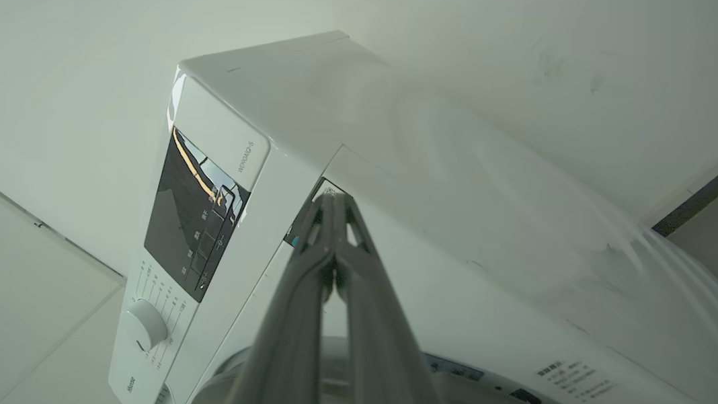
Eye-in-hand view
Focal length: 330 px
How far from the camera would you say the surface at 7,171 is? Measure in centimeters. Number only.
119.8
At which pixel can you see the washing machine, and how far away, in centimeters?
279,89, 29.0 cm
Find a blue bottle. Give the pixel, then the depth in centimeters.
Can't see any blue bottle.
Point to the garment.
Not visible.
